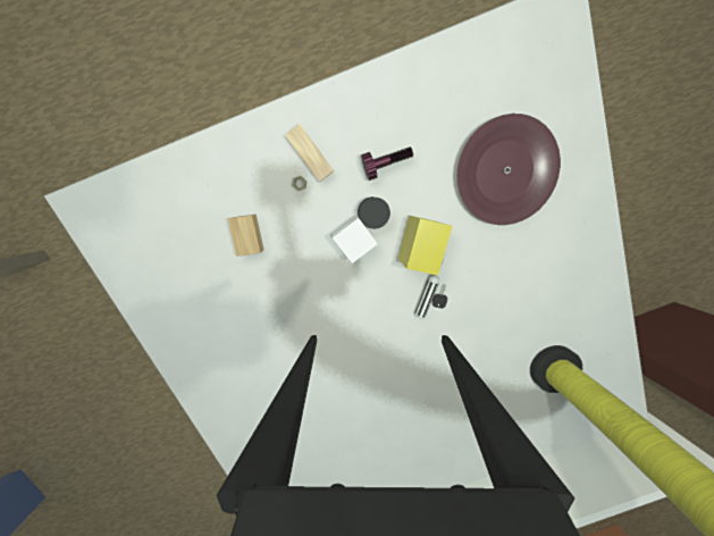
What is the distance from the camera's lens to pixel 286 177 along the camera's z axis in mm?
442

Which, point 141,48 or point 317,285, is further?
point 141,48

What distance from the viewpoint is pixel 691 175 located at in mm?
1446

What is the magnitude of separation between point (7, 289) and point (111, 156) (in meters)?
0.820

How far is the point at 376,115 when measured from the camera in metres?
0.429

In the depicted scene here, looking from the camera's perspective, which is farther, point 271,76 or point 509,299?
point 271,76

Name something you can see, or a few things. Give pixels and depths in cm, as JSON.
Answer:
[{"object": "cube", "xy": [354, 240], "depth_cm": 42.5}, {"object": "screwdriver", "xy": [427, 295], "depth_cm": 48.6}, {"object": "bolt", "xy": [383, 161], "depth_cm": 42.0}, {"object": "nut", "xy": [294, 183], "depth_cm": 43.5}, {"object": "cap", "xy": [374, 212], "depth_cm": 43.3}, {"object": "block", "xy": [423, 244], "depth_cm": 41.4}]

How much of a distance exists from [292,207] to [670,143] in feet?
6.262

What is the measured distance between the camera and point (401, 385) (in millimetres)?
546

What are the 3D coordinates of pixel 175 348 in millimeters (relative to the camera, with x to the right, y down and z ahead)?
(-308, 137, 498)

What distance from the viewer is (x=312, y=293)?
490 millimetres

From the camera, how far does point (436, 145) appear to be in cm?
44.5

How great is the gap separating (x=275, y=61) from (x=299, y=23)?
173mm

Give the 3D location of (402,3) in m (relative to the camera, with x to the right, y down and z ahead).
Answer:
(0.182, -1.061, 1.188)

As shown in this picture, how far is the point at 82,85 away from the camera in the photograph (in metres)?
1.184

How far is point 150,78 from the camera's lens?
1.194 m

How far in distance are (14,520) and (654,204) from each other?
3.613 metres

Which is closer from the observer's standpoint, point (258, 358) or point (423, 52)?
point (423, 52)
